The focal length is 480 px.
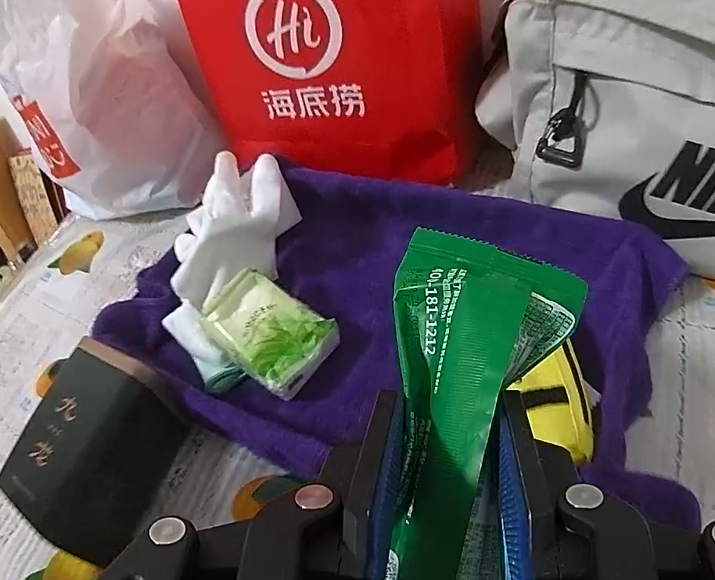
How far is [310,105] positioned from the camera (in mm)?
368

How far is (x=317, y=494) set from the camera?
0.265 feet

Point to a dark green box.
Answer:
(88, 455)

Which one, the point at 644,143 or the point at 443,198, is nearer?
the point at 644,143

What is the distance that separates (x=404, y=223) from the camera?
1.182 feet

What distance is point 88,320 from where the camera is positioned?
1.278 ft

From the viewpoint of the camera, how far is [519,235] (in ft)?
1.029

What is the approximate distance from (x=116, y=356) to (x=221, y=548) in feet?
0.726

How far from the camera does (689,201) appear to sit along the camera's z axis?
238mm

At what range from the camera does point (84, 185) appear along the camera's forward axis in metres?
0.427

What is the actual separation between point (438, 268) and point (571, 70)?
21.4cm

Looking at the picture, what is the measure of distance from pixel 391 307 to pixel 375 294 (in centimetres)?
1.8

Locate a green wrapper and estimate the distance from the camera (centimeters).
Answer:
[463,400], 10.7 centimeters

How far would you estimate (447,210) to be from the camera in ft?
1.111

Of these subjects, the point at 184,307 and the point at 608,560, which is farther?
the point at 184,307

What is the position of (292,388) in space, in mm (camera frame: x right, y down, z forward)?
(-38, 56, 271)

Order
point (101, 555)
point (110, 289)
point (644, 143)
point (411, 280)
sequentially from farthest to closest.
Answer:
point (110, 289) → point (644, 143) → point (101, 555) → point (411, 280)

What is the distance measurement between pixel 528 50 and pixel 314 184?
195 mm

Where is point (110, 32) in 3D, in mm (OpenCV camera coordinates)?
(-237, -226, 352)
